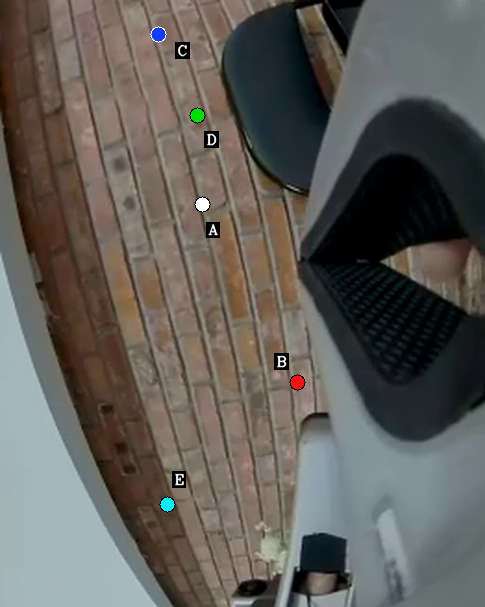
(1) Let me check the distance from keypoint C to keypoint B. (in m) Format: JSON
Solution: {"answer_m": 0.857}
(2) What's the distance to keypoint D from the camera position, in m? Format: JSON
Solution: {"answer_m": 0.492}
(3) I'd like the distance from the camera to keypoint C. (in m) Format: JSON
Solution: {"answer_m": 0.425}
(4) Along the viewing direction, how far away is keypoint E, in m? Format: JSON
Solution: {"answer_m": 0.711}
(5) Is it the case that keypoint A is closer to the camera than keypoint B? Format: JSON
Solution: {"answer": true}
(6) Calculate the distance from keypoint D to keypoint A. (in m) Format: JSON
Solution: {"answer_m": 0.189}
